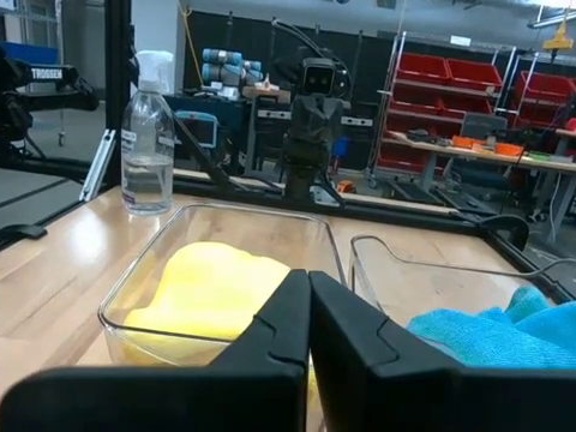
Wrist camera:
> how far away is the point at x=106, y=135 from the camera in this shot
around 707 millimeters
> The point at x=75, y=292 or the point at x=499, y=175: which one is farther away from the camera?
the point at x=499, y=175
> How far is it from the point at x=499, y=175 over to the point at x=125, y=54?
around 3635 millimeters
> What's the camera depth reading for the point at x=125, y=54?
around 675 millimeters
